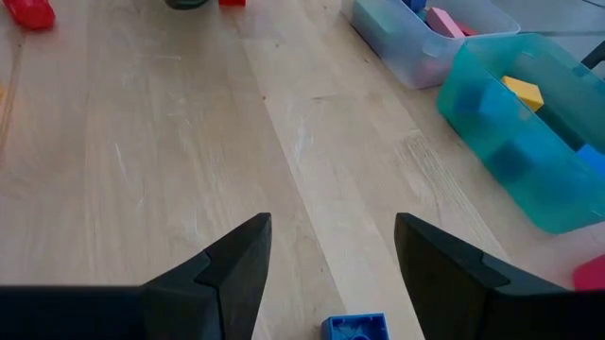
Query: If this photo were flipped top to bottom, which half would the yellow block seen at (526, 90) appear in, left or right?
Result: Right.
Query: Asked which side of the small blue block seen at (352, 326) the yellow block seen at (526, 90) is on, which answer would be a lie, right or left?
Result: Left.
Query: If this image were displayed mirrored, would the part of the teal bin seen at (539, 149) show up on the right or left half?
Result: Left.
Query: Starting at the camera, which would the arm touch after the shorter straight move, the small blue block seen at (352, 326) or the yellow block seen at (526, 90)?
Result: The small blue block.
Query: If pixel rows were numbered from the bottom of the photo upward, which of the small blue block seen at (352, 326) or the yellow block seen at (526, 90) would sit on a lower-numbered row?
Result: The small blue block.
